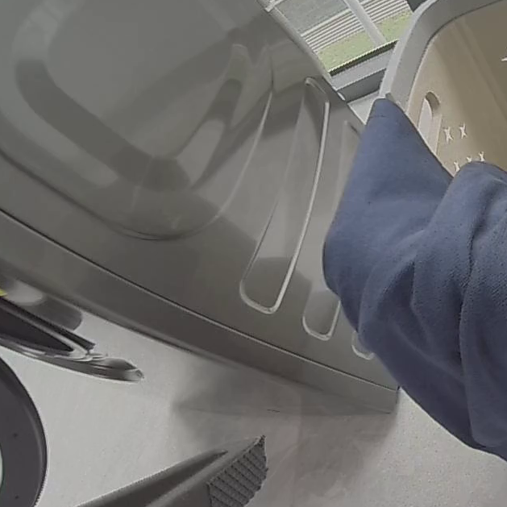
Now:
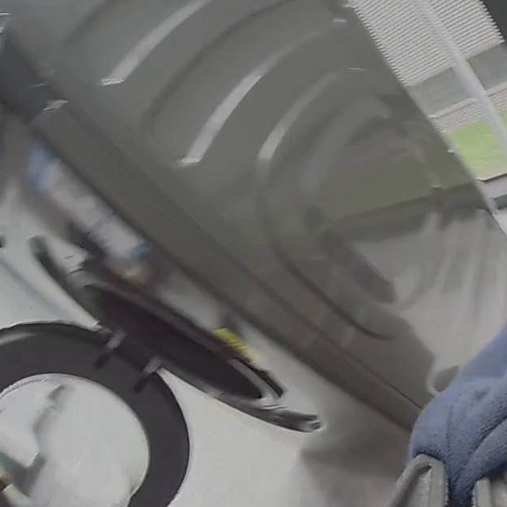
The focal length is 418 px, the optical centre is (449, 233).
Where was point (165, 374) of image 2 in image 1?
out of view
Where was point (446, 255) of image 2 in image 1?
[258, 130]
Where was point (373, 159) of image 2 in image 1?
[137, 11]
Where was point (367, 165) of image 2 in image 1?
[128, 18]
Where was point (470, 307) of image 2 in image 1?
[299, 194]
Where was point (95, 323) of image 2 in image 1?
out of view
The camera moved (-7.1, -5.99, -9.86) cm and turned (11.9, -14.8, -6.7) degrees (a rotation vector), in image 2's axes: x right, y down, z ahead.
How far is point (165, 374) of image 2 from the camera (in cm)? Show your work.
Same point in image 1: out of view, so can't triangulate
Estimated depth: about 62.9 cm
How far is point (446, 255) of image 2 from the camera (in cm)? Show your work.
Same point in image 1: (258, 130)
Lens distortion: too large to triangulate
Estimated depth: about 53.5 cm
